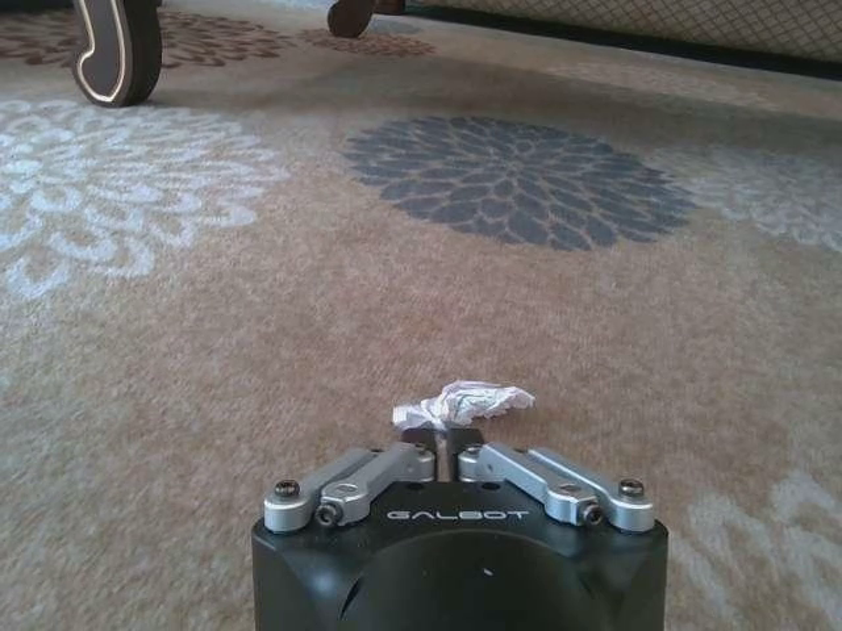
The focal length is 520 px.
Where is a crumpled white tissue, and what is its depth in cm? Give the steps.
Position in the image: (463, 400)
Edge pixels: (392, 422), (516, 388)
Apparent size = sqrt((516 - 392)^2 + (422 - 388)^2) = 129 px
Actual size ≈ 6.7 cm
Depth = focal length * actual size / apparent size = 520 * 6.7 / 129 = 27.0 cm
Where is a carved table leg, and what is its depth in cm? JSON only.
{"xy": [119, 51], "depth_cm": 57.3}
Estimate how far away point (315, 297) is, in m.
0.338
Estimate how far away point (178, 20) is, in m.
1.107
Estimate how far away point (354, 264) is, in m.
0.376
